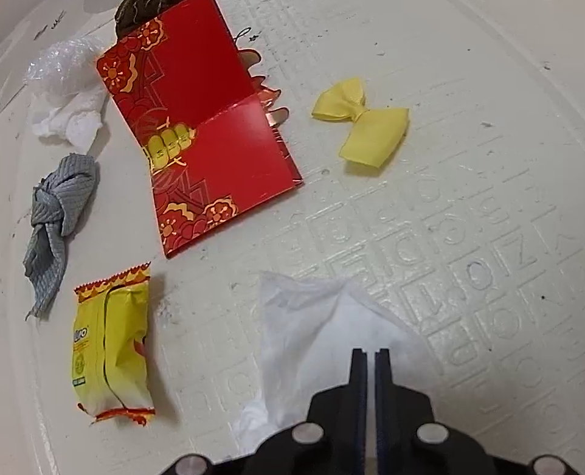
**Question:** Any idea how far the cream play mat seen at (521, 148) is from the white plastic bag seen at (320, 324)? I need it in mm.
**Answer:** around 143 millimetres

**Question:** How do the spot at (84, 309) and the spot at (542, 284) compare, which is closer to the camera?
**Answer:** the spot at (542, 284)

**Question:** Distance of the white plastic bag seen at (320, 324) from the lens? I need it in mm.
**Answer:** around 157 millimetres

**Question:** What depth does the camera see the spot at (166, 278) at? I need it in mm.
**Answer:** around 200 millimetres

**Question:** Work out how much farther the spot at (460, 213) lies from the camera than the spot at (477, 432) does. I need it in mm.
**Answer:** around 41 millimetres

**Question:** From the camera's point of view, is the spot at (456, 444) or the cream play mat seen at (521, 148) farther away?
**Answer:** the cream play mat seen at (521, 148)

